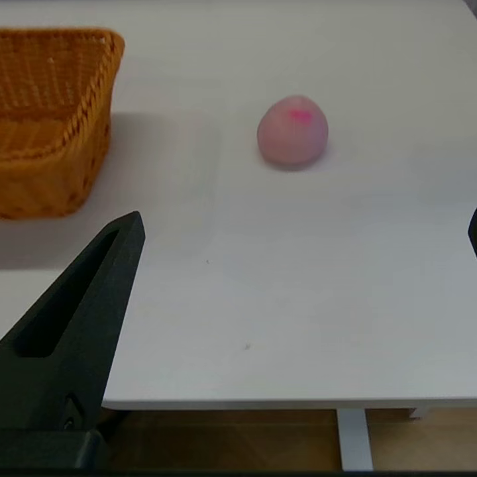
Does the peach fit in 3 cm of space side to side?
no
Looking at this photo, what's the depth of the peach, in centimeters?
35.7 cm
